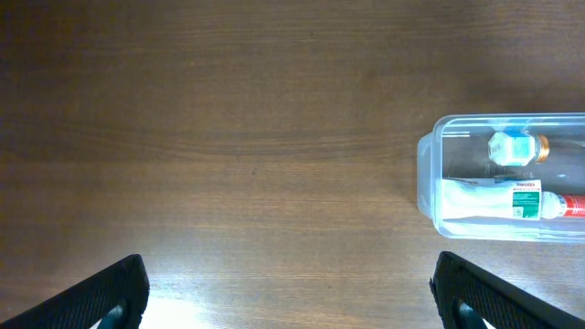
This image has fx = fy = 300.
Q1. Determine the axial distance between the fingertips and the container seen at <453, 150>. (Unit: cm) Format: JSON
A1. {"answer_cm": 30.9}

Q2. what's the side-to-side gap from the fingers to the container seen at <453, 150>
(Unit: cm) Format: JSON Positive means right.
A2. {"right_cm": 22.3}

